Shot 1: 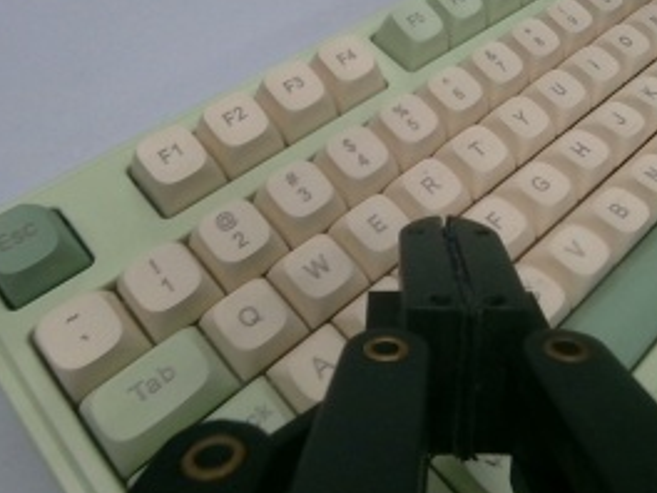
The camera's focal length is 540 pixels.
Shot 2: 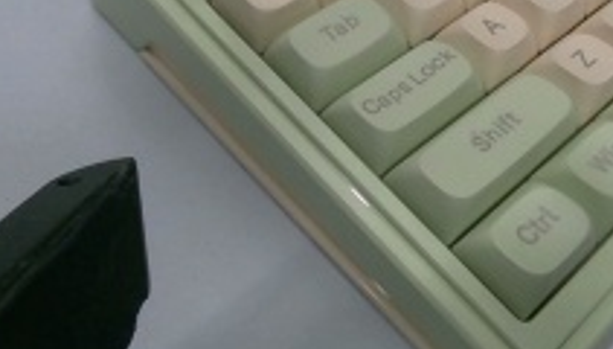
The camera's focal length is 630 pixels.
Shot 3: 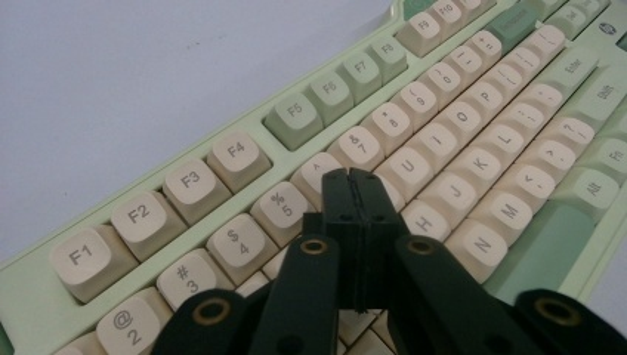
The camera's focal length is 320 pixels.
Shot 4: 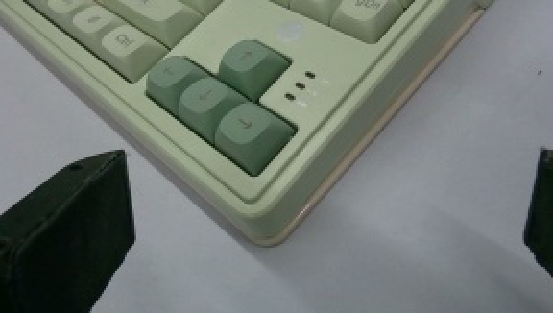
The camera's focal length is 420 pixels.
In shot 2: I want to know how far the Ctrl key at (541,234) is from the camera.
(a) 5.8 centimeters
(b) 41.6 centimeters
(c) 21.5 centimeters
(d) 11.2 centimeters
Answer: (d) 11.2 centimeters
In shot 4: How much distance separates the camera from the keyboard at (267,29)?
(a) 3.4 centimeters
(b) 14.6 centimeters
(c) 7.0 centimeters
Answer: (b) 14.6 centimeters
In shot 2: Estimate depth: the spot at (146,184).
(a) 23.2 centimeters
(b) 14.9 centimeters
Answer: (b) 14.9 centimeters
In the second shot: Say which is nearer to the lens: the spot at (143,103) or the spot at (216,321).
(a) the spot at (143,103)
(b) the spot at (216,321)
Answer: (b) the spot at (216,321)
